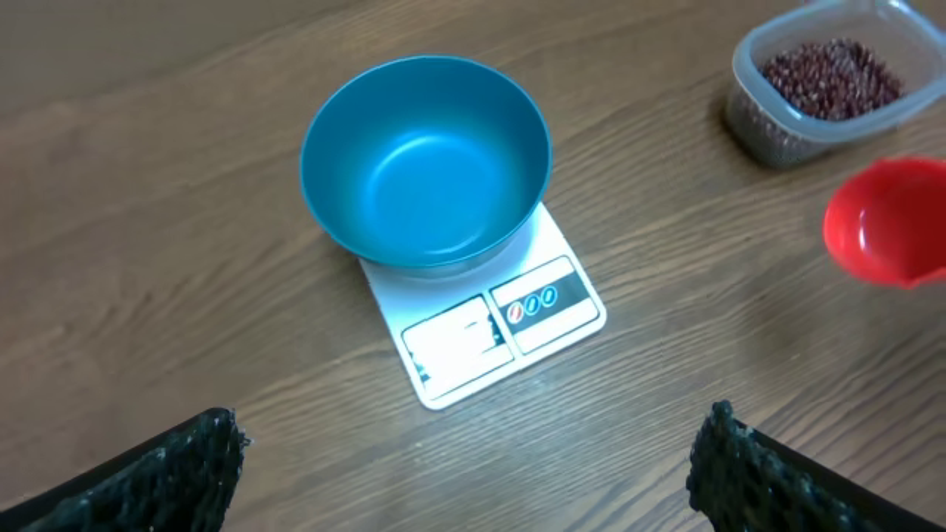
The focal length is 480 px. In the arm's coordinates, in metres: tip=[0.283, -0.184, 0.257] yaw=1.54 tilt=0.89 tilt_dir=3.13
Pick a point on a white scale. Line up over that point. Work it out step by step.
White scale: at (481, 322)
Where the gripper would land: (477, 472)
Gap right in the image ≈ 0.002 m
Gap up in the image ≈ 0.102 m
Image right, in the arm's axes = (cos(yaw), sin(yaw)) = (cos(1.54), sin(1.54)) = (0.031, 1.000)
Image up, in the arm's axes = (-sin(yaw), cos(yaw)) = (-1.000, 0.031)
Move = gap right * image right + gap up * image up = 0.002 * (0.031, 1.000) + 0.102 * (-1.000, 0.031) = (-0.102, 0.005) m
New position = tip + move = (0.283, -0.184) + (-0.102, 0.005) = (0.181, -0.179) m
Distance to move = sqrt((-0.102)^2 + 0.005^2) = 0.102 m
Already lined up (within 0.02 m)? 0.102 >= 0.02, so no
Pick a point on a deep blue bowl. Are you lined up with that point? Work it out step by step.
Deep blue bowl: at (429, 145)
Where the gripper would land: (477, 472)
Gap right in the image ≈ -0.042 m
Gap up in the image ≈ 0.244 m
Image right, in the arm's axes = (cos(yaw), sin(yaw)) = (cos(1.54), sin(1.54)) = (0.031, 1.000)
Image up, in the arm's axes = (-sin(yaw), cos(yaw)) = (-1.000, 0.031)
Move = gap right * image right + gap up * image up = -0.042 * (0.031, 1.000) + 0.244 * (-1.000, 0.031) = (-0.245, -0.034) m
New position = tip + move = (0.283, -0.184) + (-0.245, -0.034) = (0.038, -0.218) m
Distance to move = sqrt((-0.245)^2 + (-0.034)^2) = 0.247 m
Lined up (within 0.02 m)? 0.247 >= 0.02, so no
